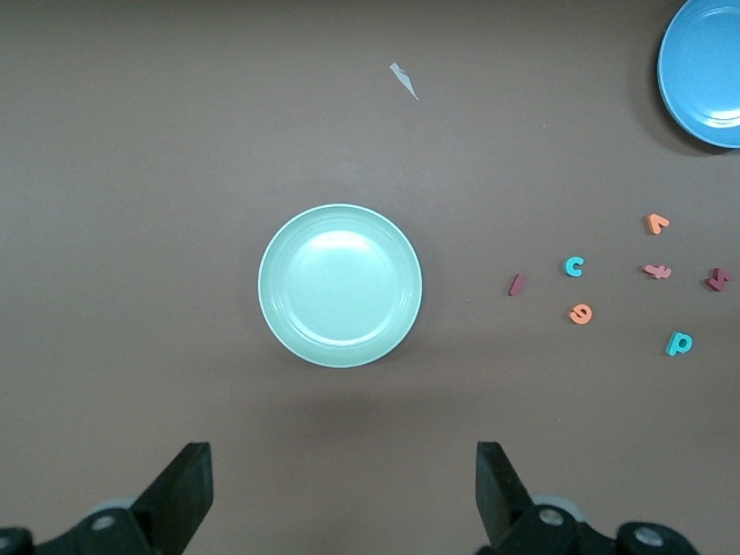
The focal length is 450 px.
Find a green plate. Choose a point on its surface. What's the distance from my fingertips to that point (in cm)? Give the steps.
Where the fingertips would meet: pixel (345, 451), depth ≈ 16.4 cm
Green plate: pixel (339, 287), depth ≈ 55.7 cm
Forward = object depth − fingertip depth = 55.7 − 16.4 = 39.3 cm
Right of the fingertips ≈ -3.2 cm
Down from the fingertips ≈ -5.6 cm
Straight-line distance = √(forward² + right² + down²) = √(39.3² + (-3.2)² + (-5.6)²) = 39.8 cm
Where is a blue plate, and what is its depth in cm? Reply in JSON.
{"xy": [703, 71], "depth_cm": 55.0}
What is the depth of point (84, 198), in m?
0.552
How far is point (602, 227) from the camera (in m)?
0.562
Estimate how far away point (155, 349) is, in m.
0.565
